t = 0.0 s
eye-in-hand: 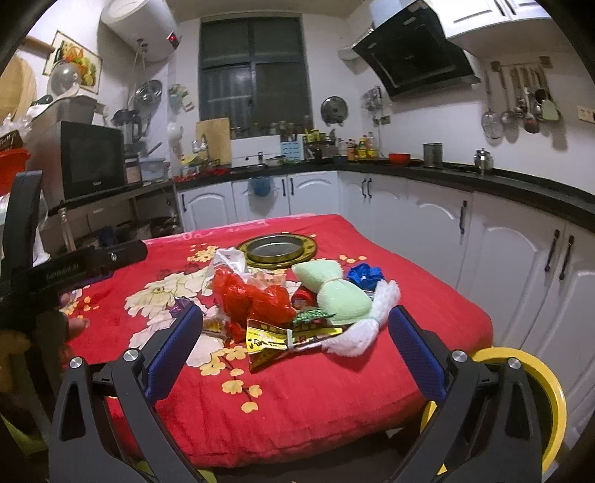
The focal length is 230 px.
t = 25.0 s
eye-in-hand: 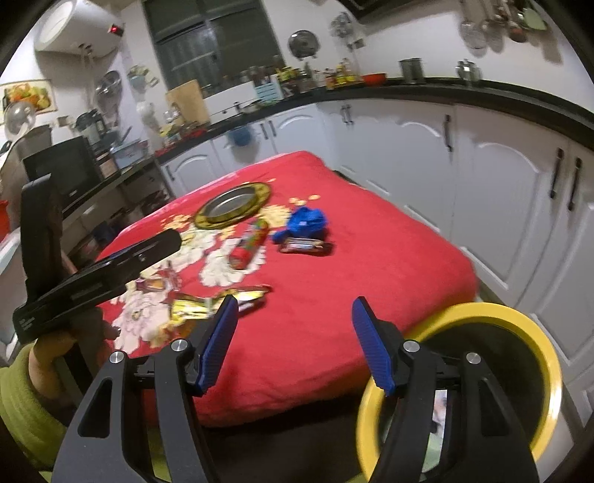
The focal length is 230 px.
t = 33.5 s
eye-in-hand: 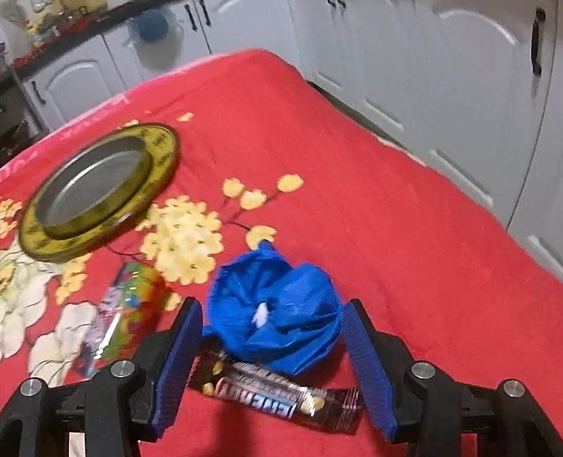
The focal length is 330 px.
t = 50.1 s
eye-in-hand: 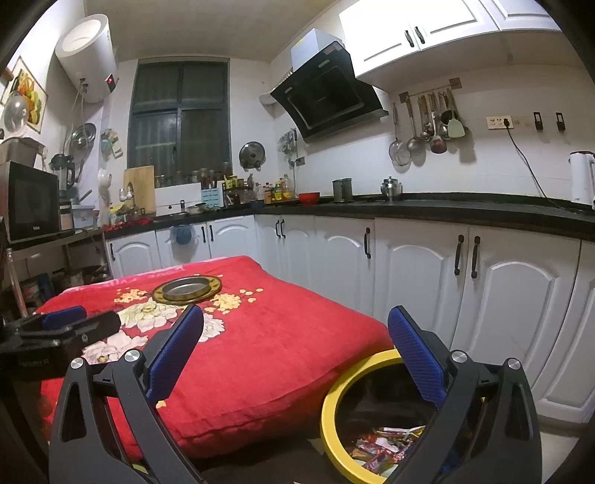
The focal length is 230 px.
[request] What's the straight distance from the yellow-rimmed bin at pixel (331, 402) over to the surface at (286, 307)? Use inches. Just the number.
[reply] 9.0
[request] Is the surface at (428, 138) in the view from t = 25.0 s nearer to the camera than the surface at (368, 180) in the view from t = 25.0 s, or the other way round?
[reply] surface at (428, 138) in the view from t = 25.0 s
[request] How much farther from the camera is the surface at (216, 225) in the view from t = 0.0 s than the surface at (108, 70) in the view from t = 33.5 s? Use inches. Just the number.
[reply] 20.1
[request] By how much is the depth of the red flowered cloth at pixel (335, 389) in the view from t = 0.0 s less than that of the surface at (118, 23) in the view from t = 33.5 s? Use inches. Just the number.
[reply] 32.7
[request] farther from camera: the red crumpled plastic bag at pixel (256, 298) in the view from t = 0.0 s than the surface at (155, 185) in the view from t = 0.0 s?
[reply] no
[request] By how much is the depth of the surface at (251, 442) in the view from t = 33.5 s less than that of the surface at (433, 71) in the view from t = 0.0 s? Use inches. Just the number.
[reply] 32.2
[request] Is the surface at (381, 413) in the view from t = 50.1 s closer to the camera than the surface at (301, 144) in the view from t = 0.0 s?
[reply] yes
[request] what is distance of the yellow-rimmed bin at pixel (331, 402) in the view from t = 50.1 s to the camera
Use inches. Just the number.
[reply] 10.2
